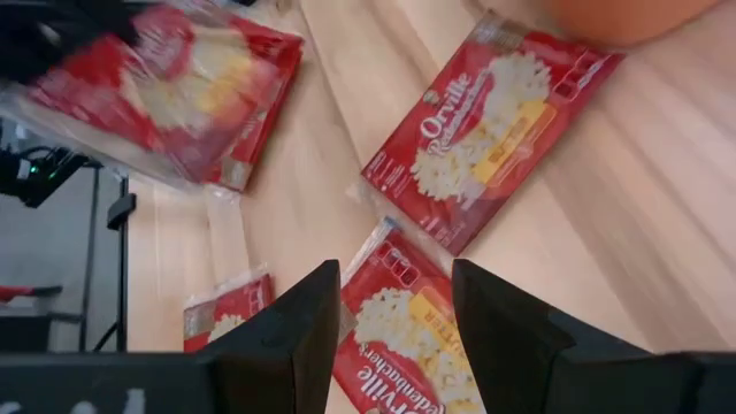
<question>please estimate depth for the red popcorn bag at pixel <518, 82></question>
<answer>24.6 cm</answer>
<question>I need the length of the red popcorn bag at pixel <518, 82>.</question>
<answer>15.1 cm</answer>
